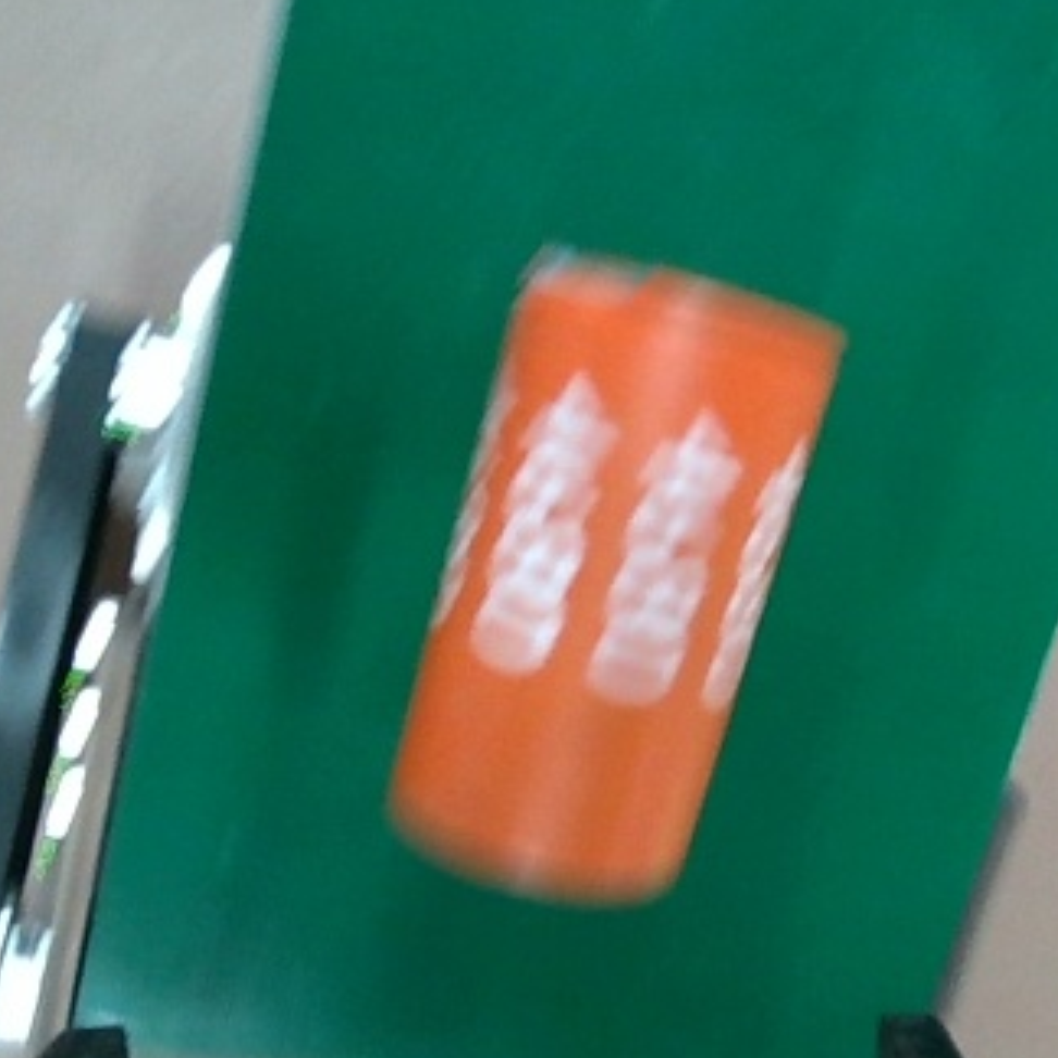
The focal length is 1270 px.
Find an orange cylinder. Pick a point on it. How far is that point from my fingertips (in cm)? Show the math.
Where the fingertips would meet: pixel (512, 1050), depth ≈ 16.4 cm
Orange cylinder: pixel (657, 403), depth ≈ 15.7 cm
Ahead = object depth − fingertip depth = 15.7 − 16.4 = -0.7 cm
Right of the fingertips ≈ 1.9 cm
Down from the fingertips ≈ -8.3 cm
Total distance = √(ahead² + right² + down²) = √((-0.7)² + 1.9² + (-8.3)²) = 8.5 cm
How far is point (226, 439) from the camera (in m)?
0.189
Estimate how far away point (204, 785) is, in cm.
20.1
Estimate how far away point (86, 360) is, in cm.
21.4
